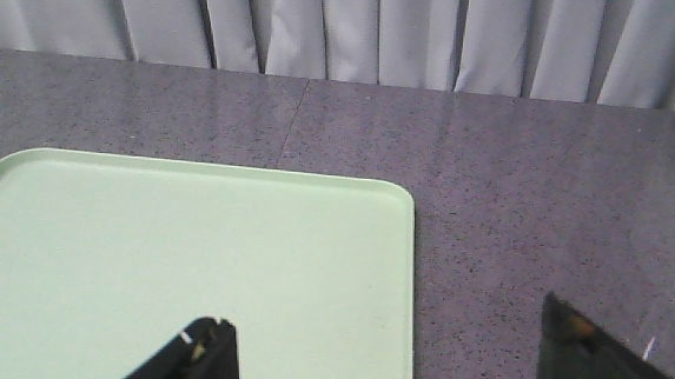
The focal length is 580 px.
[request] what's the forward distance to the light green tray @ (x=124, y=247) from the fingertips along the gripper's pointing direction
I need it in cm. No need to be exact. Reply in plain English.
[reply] For the fingertips to be even with the light green tray @ (x=124, y=247), the arm must advance 31 centimeters.
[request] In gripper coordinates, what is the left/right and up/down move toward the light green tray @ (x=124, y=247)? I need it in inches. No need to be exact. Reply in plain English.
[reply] The alignment correction needed for the light green tray @ (x=124, y=247) in the gripper's own frame is 8 inches left and 5 inches down.
